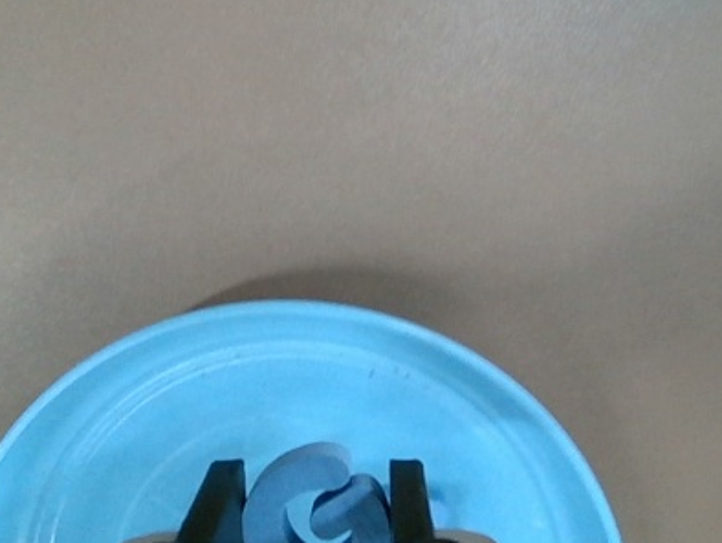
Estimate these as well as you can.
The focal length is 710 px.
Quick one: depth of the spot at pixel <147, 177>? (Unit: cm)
21.4 cm.
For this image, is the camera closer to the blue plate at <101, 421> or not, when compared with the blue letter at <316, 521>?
No.
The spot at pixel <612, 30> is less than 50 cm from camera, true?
Yes.
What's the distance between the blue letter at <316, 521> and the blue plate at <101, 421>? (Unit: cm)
9.0 cm.
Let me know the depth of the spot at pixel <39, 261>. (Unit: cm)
21.8 cm.
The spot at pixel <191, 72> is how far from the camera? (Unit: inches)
8.2 in.
